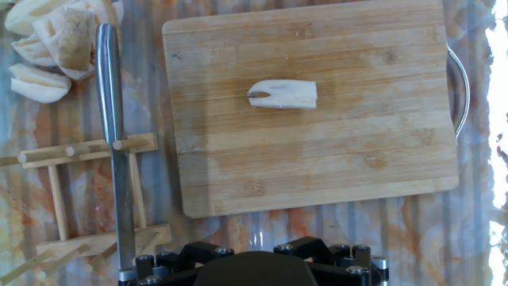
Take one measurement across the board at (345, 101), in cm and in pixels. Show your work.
True span ≈ 32.7 cm
Edges: (174, 120), (447, 91)
Apparent span = sqrt((447 - 174)^2 + (120 - 91)^2) = 275 px
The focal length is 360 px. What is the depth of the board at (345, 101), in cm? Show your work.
Depth = focal length * true span / apparent span = 360 * 32.7 / 275 = 42.8 cm
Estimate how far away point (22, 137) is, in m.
0.437
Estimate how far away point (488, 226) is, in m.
0.452
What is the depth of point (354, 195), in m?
0.432
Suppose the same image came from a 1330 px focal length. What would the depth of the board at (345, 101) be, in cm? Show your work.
Depth = focal length * true span / apparent span = 1330 * 32.7 / 275 = 158.1 cm
